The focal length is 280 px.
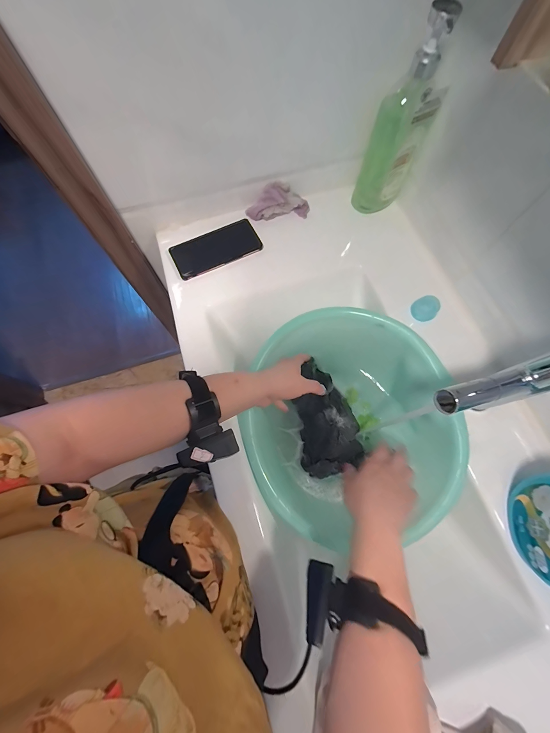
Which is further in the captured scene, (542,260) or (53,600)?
(542,260)

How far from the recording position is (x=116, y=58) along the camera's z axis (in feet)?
1.391

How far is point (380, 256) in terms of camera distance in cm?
59.4

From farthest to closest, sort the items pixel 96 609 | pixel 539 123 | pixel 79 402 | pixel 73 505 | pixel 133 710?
pixel 539 123 > pixel 79 402 > pixel 73 505 > pixel 96 609 > pixel 133 710

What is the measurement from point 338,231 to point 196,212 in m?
0.302

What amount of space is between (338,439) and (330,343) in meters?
0.184

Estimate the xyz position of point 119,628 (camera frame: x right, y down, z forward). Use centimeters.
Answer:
(-10.0, 16.9, 18.2)

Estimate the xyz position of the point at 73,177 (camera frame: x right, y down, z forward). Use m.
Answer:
(-0.309, -0.289, 0.432)

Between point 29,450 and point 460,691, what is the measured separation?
575 millimetres

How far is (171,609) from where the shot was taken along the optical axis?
20.9cm

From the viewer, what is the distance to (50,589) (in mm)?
165

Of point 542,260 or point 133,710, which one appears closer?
point 133,710

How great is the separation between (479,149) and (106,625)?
705mm

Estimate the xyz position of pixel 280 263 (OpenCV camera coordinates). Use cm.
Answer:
(1.1, -20.6, 56.5)

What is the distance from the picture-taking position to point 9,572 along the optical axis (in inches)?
6.10

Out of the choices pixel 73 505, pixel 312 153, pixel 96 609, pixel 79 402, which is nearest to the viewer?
pixel 96 609

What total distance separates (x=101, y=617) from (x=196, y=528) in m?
0.148

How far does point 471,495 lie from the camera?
52.9cm

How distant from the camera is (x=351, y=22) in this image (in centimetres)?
42.9

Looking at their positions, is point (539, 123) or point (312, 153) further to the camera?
point (312, 153)

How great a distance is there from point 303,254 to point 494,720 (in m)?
0.716

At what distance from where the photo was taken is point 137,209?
53.7cm

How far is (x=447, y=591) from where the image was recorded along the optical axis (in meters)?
0.463
